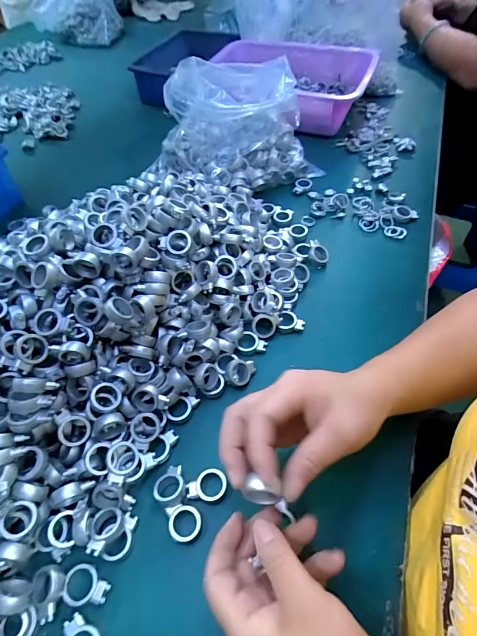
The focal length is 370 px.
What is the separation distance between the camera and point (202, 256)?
40.3 cm

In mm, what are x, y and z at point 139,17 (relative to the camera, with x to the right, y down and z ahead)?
(-284, -861, 1050)

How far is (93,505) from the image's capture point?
0.986 ft

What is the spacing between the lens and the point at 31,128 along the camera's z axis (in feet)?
2.37

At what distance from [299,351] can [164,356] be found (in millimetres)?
147

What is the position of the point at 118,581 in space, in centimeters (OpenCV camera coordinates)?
(-9.0, 19.8, 27.6)

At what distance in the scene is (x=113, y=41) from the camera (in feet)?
3.19

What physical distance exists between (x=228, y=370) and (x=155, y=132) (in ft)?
1.75

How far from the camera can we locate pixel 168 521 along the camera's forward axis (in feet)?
0.99

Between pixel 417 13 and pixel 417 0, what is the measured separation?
0.03 meters

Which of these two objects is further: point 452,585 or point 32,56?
point 32,56

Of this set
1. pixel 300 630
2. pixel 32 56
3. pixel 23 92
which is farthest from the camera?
pixel 32 56

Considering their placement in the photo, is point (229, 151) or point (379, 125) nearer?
point (229, 151)

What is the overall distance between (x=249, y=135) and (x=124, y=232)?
288 mm

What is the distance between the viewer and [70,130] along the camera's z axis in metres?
0.71

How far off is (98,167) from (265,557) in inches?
29.43

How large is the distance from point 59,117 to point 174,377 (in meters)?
0.67

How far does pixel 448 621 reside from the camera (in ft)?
0.63

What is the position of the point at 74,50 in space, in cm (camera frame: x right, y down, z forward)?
(-41.2, -67.0, 91.9)

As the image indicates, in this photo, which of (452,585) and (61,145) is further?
(61,145)

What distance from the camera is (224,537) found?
24.6cm

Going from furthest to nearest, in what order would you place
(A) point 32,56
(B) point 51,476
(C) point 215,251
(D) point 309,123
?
(A) point 32,56
(D) point 309,123
(C) point 215,251
(B) point 51,476

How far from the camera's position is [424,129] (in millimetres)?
625
